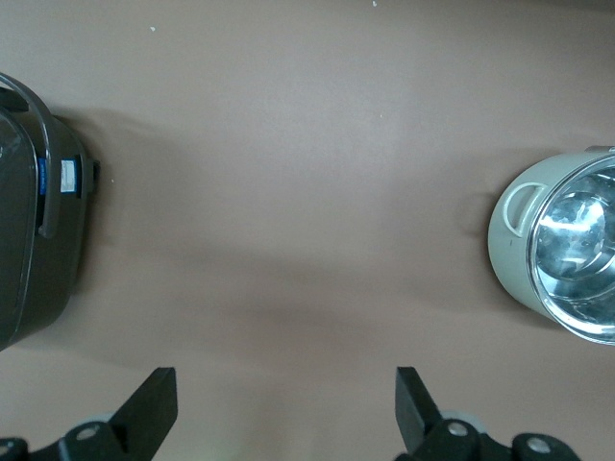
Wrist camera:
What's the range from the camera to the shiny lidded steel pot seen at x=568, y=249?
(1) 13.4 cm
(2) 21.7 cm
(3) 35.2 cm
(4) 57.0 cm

4

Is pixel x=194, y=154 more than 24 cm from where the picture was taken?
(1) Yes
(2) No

1

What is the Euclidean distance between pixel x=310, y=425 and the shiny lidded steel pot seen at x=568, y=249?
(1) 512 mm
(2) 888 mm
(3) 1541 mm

1

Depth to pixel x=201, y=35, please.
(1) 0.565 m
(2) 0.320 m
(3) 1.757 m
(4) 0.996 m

1

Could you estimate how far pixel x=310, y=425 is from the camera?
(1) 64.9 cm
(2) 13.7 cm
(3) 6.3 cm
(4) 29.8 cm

1

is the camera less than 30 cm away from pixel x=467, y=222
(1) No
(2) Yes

1

